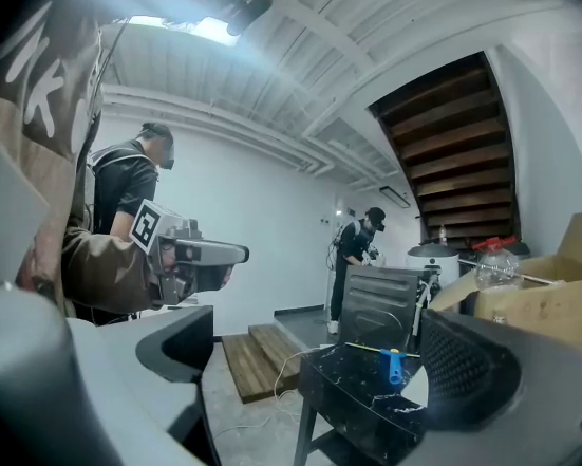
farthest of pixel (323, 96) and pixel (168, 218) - pixel (323, 96)
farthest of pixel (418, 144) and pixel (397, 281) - pixel (418, 144)
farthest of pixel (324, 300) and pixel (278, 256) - pixel (324, 300)
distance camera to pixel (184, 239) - 0.7 ft
